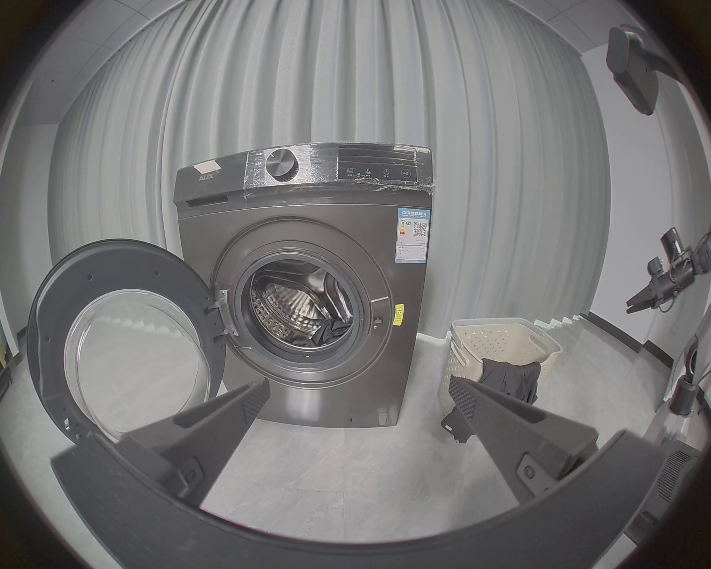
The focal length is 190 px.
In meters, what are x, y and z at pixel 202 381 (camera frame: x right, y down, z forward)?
(-0.321, 0.207, 0.307)

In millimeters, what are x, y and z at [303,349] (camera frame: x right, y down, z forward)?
(-159, 204, 556)

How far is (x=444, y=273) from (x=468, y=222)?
311mm

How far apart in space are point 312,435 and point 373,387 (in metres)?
0.321

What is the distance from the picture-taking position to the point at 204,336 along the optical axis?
36.9 centimetres

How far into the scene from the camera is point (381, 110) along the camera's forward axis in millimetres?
693

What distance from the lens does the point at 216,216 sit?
14.19 inches

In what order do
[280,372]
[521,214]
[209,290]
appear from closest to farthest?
[209,290]
[280,372]
[521,214]

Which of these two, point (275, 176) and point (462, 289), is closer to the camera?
point (275, 176)

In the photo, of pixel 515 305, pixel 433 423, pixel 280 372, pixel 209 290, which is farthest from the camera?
pixel 515 305

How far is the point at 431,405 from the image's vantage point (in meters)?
0.683

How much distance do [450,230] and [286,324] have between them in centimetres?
89.9

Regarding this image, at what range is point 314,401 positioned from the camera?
0.535 metres

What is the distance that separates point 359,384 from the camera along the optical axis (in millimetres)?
509

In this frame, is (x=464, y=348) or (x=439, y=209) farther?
(x=439, y=209)

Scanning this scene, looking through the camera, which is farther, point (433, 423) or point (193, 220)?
point (433, 423)

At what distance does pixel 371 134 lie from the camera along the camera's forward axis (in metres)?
0.749

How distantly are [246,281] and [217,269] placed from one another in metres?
0.084

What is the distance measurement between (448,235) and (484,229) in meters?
0.218

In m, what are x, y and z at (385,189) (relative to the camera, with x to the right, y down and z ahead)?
(0.058, -0.180, 0.346)

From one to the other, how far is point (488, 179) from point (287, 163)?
1025 millimetres

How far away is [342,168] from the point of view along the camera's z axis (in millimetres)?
331

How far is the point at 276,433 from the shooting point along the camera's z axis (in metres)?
0.554
